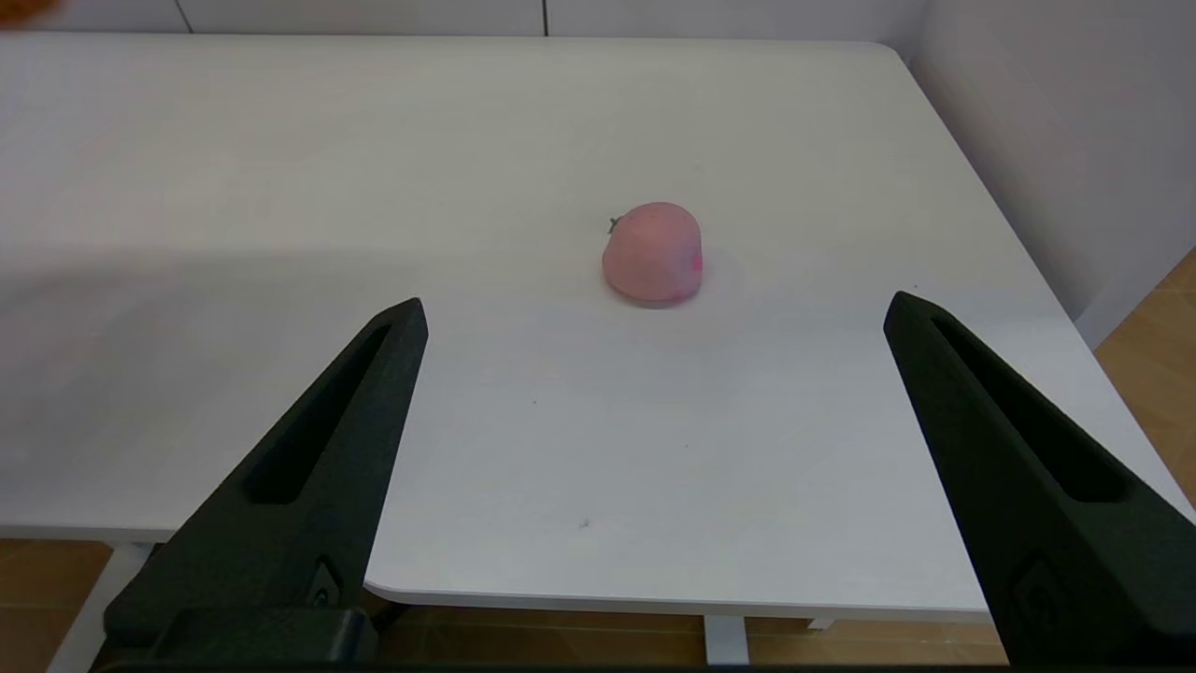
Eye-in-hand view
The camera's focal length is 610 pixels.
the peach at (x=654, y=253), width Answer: 5.8 cm wide.
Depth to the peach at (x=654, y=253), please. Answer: About 34.3 cm.
